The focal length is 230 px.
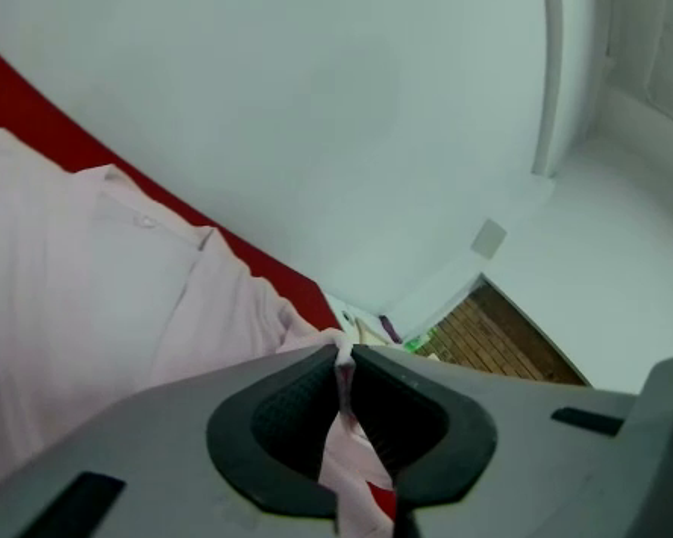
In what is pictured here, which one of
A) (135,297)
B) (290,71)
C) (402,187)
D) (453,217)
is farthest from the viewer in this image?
(453,217)

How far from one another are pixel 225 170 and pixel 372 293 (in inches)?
32.54

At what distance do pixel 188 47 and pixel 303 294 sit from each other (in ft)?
1.90

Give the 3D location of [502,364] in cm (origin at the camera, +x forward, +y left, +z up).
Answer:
(117.5, -98.6, -60.4)

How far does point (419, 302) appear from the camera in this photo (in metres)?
1.34

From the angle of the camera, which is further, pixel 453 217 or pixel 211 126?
pixel 453 217

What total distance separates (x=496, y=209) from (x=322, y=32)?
1323 millimetres

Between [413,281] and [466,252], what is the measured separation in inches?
17.05

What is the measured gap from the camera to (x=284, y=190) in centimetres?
48.5

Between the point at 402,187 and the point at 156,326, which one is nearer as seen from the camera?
the point at 156,326

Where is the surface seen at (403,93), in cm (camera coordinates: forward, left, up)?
(42.9, -16.0, 40.8)

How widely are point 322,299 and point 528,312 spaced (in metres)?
1.19

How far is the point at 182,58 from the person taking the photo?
0.724 feet

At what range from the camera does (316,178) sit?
501 mm

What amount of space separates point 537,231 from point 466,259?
0.51 meters

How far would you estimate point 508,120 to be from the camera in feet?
2.18

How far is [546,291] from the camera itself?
1.04 metres

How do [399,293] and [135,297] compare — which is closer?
[135,297]

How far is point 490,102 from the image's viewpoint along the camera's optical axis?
1.830ft

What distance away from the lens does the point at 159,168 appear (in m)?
0.33

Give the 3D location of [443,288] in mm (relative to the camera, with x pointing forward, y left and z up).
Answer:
(1315, -642, -130)

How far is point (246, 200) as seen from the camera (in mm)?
459

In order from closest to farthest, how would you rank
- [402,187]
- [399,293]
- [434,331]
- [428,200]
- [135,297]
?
[135,297] < [402,187] < [428,200] < [399,293] < [434,331]
